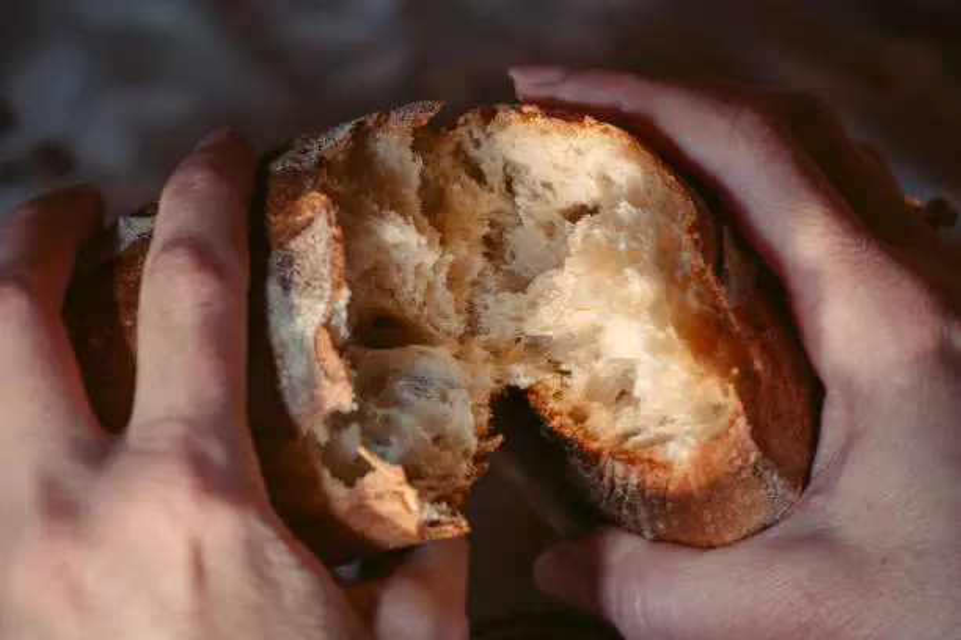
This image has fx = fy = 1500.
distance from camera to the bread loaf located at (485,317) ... 30.5 centimeters
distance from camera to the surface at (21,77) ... 39.6 centimeters
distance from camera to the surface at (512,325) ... 30.4 centimeters
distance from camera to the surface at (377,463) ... 26.7 centimeters
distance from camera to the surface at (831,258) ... 29.5 centimeters
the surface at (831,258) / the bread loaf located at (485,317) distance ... 7.0 centimeters
